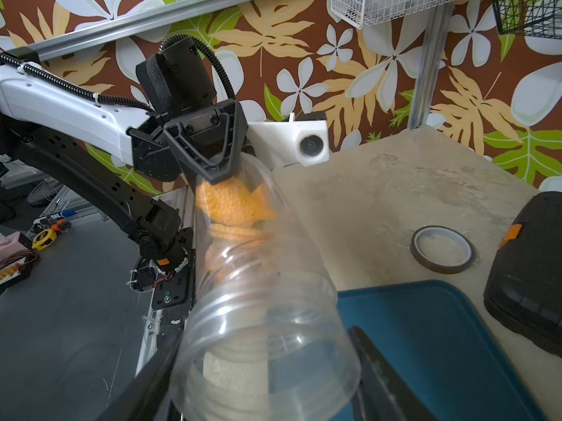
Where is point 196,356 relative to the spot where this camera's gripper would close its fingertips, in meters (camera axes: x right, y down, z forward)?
(-0.021, -0.005, -0.019)

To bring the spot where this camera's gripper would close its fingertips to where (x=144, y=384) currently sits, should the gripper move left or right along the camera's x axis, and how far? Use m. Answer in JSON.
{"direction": "left", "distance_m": 0.031}

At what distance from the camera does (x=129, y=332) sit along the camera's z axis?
1.403 feet

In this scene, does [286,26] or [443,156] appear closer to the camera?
[286,26]

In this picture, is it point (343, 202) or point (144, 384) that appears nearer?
point (144, 384)

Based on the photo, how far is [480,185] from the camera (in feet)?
1.821

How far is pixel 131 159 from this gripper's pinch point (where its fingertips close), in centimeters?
29.6

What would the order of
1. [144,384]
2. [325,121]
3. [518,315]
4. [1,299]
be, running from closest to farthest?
[144,384]
[325,121]
[518,315]
[1,299]

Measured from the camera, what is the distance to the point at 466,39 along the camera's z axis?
600mm

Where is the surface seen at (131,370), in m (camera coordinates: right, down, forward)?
(-0.253, 0.252, 0.379)

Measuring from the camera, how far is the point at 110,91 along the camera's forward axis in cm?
54.3

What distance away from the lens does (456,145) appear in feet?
2.198

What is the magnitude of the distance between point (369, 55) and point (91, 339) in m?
0.896

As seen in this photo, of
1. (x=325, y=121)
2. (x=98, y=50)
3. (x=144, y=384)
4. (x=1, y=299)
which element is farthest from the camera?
(x=1, y=299)

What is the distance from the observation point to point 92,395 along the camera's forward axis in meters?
0.358

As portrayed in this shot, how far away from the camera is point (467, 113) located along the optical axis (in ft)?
2.132

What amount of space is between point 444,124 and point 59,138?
0.910 meters

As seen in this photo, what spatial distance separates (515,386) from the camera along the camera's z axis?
1.011 feet

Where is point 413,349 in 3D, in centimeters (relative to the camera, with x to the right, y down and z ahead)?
(18.4, 18.3, 35.1)

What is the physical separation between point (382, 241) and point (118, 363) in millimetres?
529

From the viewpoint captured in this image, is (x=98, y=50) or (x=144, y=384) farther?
(x=98, y=50)

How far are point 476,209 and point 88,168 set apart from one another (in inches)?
28.52

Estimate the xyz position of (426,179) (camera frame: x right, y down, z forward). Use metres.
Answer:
(0.342, -0.068, 0.595)

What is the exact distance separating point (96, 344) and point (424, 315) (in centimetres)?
57.3

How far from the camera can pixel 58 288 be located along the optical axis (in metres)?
0.526

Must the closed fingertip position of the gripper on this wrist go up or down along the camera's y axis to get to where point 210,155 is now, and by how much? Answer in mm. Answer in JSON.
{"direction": "up", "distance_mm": 94}

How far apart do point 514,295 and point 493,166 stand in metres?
0.383
